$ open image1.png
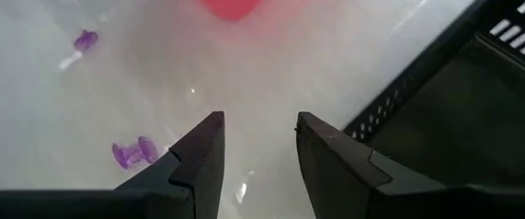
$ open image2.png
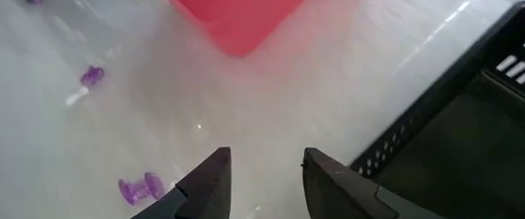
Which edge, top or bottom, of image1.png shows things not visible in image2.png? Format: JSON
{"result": "bottom"}

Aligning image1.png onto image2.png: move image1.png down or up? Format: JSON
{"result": "down"}

